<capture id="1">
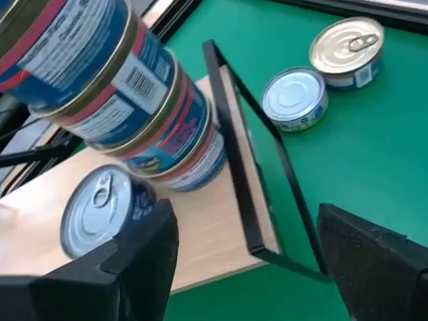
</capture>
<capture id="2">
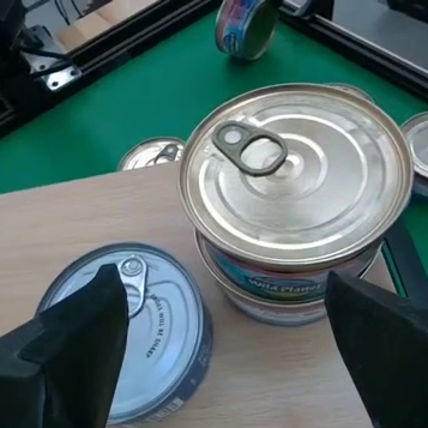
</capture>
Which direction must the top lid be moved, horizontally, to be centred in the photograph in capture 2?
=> left
